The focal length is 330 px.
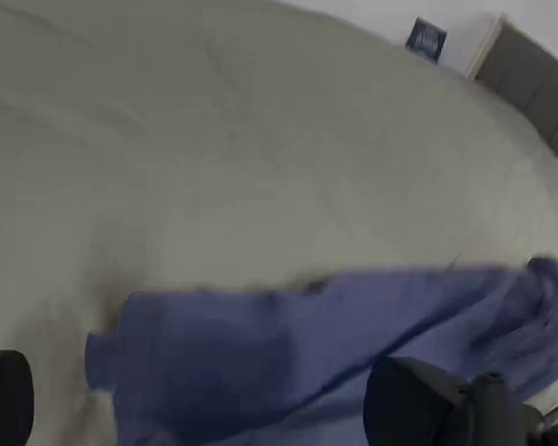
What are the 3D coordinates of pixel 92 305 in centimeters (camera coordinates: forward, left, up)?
(16.8, 10.5, -5.0)

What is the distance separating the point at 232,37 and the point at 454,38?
1.18 metres

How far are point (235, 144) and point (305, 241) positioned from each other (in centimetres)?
11.4

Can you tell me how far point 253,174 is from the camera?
0.29 metres

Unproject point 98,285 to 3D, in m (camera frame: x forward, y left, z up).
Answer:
(0.176, 0.106, -0.039)

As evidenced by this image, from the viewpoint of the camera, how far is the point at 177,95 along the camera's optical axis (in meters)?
0.32

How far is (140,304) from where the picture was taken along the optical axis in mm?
170

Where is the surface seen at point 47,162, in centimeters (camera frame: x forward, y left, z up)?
(21.2, 17.7, 4.7)

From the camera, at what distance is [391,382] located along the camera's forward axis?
0.285 ft

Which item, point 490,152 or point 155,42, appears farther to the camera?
point 490,152

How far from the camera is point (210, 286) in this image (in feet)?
0.68

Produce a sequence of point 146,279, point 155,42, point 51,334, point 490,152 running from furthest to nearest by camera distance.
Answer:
point 490,152, point 155,42, point 146,279, point 51,334

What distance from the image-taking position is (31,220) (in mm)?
180

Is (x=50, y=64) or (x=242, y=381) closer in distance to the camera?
(x=242, y=381)

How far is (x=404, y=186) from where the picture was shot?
14.64 inches

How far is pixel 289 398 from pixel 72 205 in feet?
0.62

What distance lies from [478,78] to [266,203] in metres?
1.44

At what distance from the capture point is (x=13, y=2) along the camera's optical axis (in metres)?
0.39

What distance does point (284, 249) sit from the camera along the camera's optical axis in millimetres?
248

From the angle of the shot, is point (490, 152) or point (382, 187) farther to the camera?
point (490, 152)

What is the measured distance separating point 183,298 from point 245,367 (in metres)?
0.05

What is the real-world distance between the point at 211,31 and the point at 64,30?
0.24 meters

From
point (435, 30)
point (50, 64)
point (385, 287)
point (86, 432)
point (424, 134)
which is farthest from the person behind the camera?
point (435, 30)
